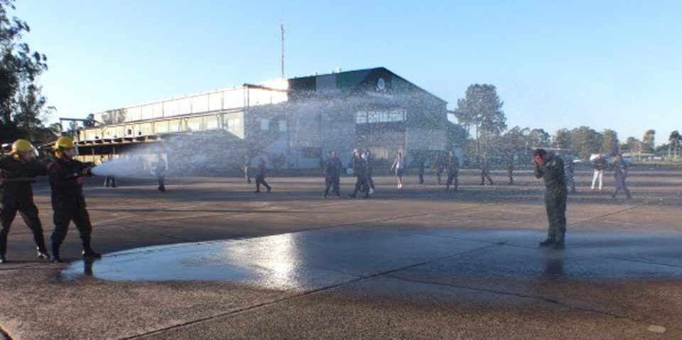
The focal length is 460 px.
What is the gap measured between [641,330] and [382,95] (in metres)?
42.8

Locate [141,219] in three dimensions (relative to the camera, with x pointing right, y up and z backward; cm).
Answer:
(-488, -120, -1125)

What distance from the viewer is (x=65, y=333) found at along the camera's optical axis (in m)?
3.84

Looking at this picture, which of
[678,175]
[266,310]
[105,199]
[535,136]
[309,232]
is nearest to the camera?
[266,310]

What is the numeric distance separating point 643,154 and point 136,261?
80.4 m

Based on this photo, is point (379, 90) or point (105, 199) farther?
point (379, 90)

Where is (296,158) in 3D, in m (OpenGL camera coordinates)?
(-4.17, 1.03, -43.34)

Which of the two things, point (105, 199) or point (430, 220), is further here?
point (105, 199)

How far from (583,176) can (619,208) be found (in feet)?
61.9

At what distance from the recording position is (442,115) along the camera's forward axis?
5372 cm

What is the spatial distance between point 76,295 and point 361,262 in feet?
11.4

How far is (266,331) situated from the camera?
3.87 metres

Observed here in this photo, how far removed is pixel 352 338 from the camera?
3.73 meters

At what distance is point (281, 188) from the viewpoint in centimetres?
2159

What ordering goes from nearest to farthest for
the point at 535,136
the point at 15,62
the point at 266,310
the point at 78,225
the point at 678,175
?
the point at 266,310 → the point at 78,225 → the point at 678,175 → the point at 15,62 → the point at 535,136

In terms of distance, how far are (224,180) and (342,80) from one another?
1899cm

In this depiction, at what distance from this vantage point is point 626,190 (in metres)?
15.3

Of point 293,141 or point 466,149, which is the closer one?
point 293,141

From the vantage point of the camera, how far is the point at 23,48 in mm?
38969

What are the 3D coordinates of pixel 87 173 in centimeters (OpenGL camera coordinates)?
(-377, -6, -684)

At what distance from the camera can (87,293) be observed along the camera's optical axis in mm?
5023

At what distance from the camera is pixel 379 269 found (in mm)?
6020

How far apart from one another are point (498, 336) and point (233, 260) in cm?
400
